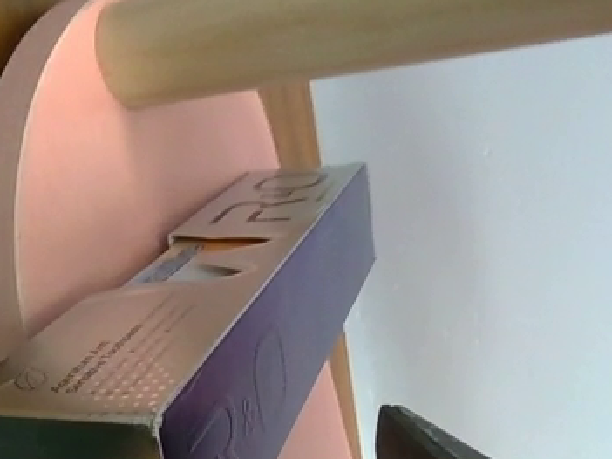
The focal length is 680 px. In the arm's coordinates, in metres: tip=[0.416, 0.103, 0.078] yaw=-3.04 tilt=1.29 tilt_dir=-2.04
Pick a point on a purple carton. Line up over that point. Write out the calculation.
Purple carton: pixel (112, 452)
Where the gripper would land: (177, 421)
Offset right in the image ≈ -0.034 m
Offset up in the image ≈ -0.003 m
Image right, in the arm's axes = (cos(yaw), sin(yaw)) = (cos(-3.04), sin(-3.04)) = (-0.995, -0.101)
Image up, in the arm's axes = (-sin(yaw), cos(yaw)) = (0.101, -0.995)
Move = offset right × image right + offset up × image up = -0.034 × (-0.995, -0.101) + (-0.003) × (0.101, -0.995) = (0.034, 0.006) m
Target = tip + move = (0.416, 0.103) + (0.034, 0.006) = (0.450, 0.109) m
Length of the move = √(0.034² + 0.006²) = 0.035 m
Lined up before the move (within 0.02 m)? 0.035 ≥ 0.02, so no
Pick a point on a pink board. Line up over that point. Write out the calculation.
Pink board: pixel (86, 182)
Where the gripper would land: (177, 421)
Offset right in the image ≈ 0.021 m (measured in the arm's xy plane; from this camera angle, the point appears left of the landing spot)
Offset up in the image ≈ 0.064 m
Image right, in the arm's axes = (cos(yaw), sin(yaw)) = (cos(-3.04), sin(-3.04)) = (-0.995, -0.101)
Image up, in the arm's axes = (-sin(yaw), cos(yaw)) = (0.101, -0.995)
Move = offset right × image right + offset up × image up = 0.021 × (-0.995, -0.101) + 0.064 × (0.101, -0.995) = (-0.014, -0.066) m
Target = tip + move = (0.416, 0.103) + (-0.014, -0.066) = (0.402, 0.037) m
Length of the move = √((-0.014)² + (-0.066)²) = 0.067 m
Lined up before the move (within 0.02 m)? 0.067 ≥ 0.02, so no
